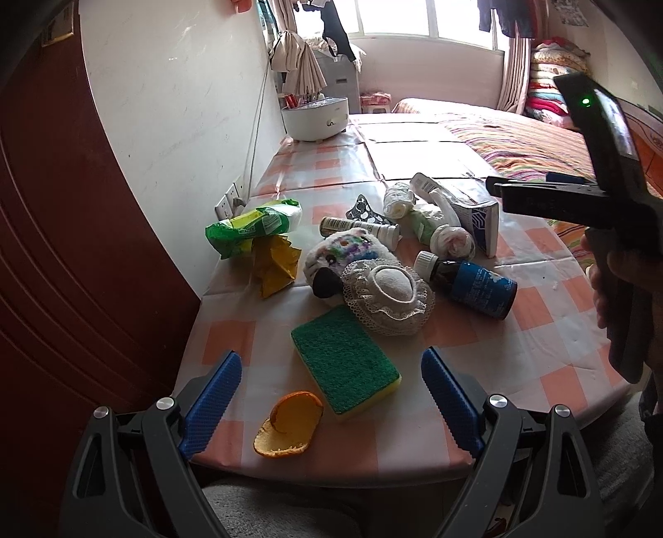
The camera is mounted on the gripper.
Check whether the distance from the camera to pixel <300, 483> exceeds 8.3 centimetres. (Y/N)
Y

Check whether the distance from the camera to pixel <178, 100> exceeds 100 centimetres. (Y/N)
N

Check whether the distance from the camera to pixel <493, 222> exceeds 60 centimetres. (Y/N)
N

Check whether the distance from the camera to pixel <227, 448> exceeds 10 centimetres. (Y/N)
Y

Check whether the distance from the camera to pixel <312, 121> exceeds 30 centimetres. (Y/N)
Y

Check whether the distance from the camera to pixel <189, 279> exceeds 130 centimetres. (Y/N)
N

